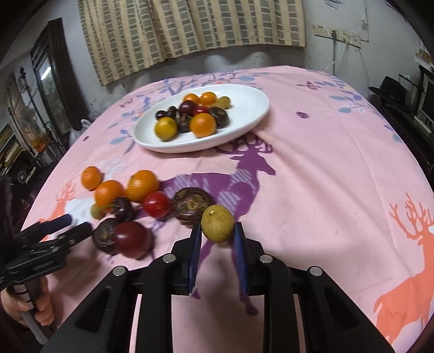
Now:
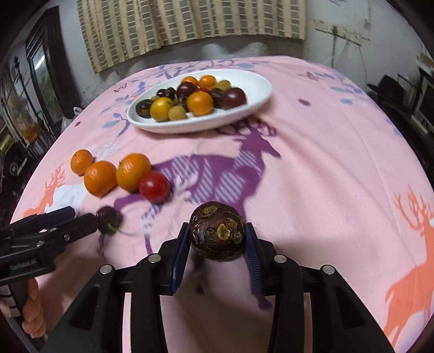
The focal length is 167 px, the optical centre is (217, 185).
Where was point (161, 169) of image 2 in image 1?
[165, 187]
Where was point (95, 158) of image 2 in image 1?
[104, 174]
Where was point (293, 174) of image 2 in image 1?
[286, 190]
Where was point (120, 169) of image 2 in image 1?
[128, 186]
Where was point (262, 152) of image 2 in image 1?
[257, 170]
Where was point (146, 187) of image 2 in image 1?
[150, 205]
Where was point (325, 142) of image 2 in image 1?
[321, 156]
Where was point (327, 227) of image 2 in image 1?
[317, 240]
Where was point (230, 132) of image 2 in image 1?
[229, 149]
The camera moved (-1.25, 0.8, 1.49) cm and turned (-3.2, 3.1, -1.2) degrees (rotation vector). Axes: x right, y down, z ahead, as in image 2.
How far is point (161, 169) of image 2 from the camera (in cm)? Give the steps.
Same point in image 1: (165, 187)
Lens distortion: small
With the camera's turn undone = (165, 187) rotated by (3.2, -3.1, 1.2) degrees = (155, 176)
Parallax in y = 176 - 169 = 7 px, too small to triangulate
Estimated depth ≈ 18.1 cm
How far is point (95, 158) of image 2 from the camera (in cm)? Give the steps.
Same point in image 1: (104, 174)
Lens distortion: too large to triangulate
Estimated depth ≈ 22.6 cm
